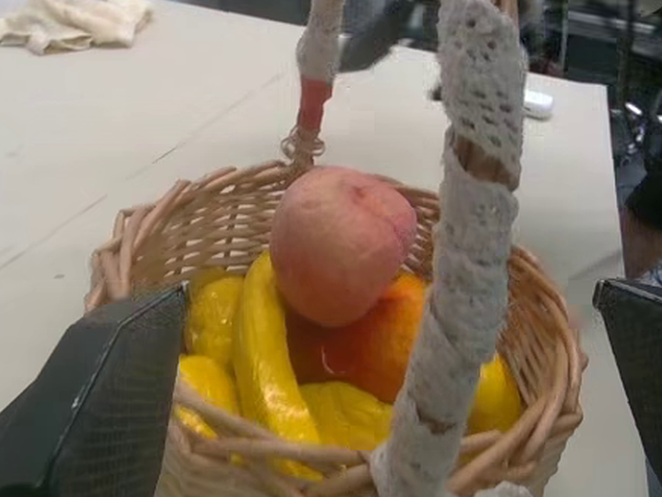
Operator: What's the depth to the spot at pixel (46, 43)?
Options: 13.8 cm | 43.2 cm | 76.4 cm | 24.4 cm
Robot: 76.4 cm
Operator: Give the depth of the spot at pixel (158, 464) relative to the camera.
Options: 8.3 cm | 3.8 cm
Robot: 8.3 cm
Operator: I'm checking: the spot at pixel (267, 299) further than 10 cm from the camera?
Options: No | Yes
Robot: Yes
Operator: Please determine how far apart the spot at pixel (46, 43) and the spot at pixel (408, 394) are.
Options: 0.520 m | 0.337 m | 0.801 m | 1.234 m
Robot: 0.801 m
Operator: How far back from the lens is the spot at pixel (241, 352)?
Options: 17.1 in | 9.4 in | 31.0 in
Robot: 9.4 in
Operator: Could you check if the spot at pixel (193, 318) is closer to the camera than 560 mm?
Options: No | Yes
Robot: Yes
